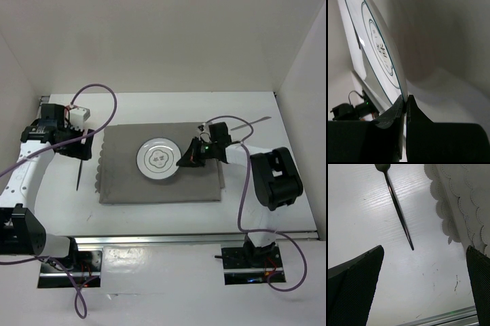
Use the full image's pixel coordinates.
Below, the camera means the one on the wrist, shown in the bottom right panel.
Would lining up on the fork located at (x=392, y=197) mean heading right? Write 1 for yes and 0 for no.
0
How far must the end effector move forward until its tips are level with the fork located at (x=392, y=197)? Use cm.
approx. 15.0 cm
